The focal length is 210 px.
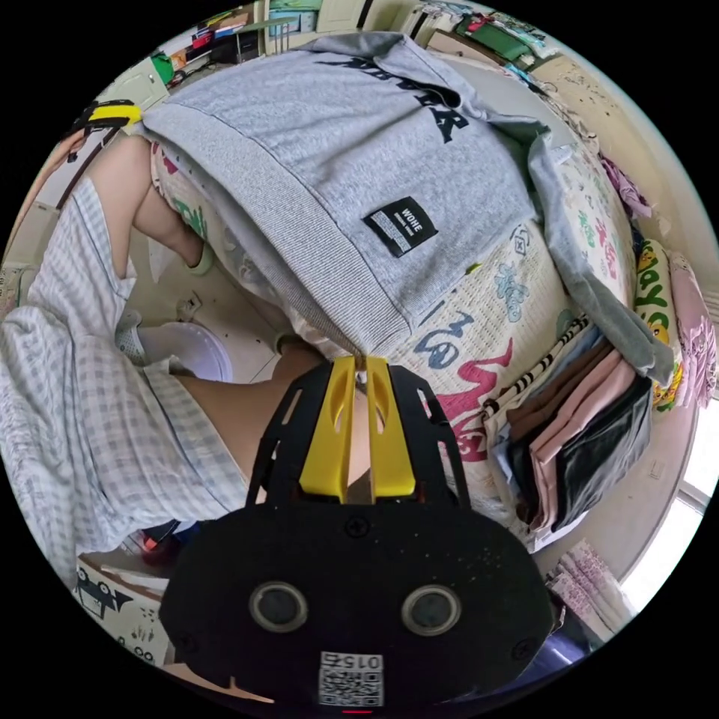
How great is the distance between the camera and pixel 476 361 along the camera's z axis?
296mm

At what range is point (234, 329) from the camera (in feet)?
2.324

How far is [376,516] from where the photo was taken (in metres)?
0.047

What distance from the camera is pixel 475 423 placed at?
0.324m

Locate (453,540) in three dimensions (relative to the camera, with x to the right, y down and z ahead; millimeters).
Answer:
(24, 45, 40)

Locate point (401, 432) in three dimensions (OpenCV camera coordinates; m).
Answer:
(0.015, 0.025, 0.077)

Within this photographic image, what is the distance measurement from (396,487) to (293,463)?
0.035 m

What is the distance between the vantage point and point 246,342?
724mm

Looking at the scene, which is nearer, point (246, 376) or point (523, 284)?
point (523, 284)

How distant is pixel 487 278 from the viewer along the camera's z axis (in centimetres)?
28.6

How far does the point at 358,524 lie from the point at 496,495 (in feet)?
1.832

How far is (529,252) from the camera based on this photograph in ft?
0.972

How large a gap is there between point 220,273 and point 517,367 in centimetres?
96.0

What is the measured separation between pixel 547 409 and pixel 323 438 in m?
0.395

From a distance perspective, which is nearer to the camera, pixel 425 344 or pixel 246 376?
pixel 425 344

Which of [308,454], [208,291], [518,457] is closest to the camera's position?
[308,454]

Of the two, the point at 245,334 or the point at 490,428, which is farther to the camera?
the point at 245,334

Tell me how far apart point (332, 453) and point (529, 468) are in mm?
398

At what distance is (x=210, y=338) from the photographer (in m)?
0.648

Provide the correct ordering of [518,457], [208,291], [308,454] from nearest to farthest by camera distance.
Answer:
[308,454]
[518,457]
[208,291]

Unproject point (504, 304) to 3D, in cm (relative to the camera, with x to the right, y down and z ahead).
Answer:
(23.3, -10.1, 29.3)

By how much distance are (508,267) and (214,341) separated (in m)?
0.870

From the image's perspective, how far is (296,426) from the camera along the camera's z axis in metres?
0.078
